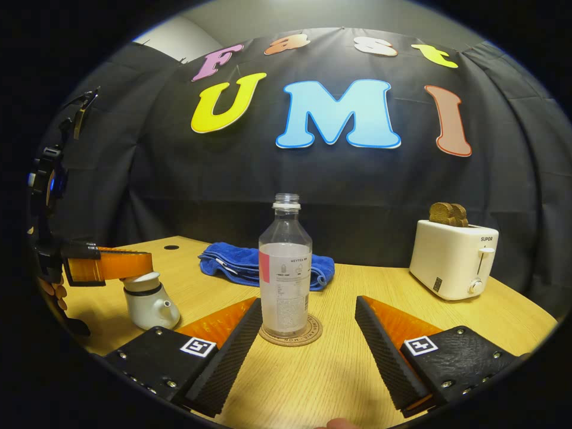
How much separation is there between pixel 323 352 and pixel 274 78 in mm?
788

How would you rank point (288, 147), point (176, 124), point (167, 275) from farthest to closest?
point (176, 124) > point (288, 147) > point (167, 275)

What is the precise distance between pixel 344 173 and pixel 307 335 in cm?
39.9

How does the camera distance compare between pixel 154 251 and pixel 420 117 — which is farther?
pixel 154 251

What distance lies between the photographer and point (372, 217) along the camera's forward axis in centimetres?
42.7

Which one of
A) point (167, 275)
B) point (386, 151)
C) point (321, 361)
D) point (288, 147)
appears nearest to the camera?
point (321, 361)

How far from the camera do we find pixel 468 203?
0.328 m

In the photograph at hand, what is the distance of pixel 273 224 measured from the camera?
0.625ft

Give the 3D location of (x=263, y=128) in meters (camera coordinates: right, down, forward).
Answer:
(-0.073, -0.290, 0.515)

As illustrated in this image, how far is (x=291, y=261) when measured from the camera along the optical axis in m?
0.170

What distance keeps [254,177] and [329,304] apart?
0.419 metres

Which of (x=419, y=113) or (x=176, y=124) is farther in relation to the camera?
(x=176, y=124)

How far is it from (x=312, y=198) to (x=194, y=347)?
0.446 metres

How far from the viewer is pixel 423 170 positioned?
37.1 centimetres

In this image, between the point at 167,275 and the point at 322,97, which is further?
the point at 322,97

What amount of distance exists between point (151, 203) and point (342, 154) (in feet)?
2.432

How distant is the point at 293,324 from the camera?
17.7cm

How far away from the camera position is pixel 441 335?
0.170 ft

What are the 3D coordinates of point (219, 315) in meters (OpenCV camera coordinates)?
(-0.048, 0.077, 0.109)

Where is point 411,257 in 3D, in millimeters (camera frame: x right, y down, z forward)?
(313, 124, 395)

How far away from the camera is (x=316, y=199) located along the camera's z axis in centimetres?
47.4

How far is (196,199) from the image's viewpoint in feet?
2.071

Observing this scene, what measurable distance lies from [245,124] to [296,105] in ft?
0.561
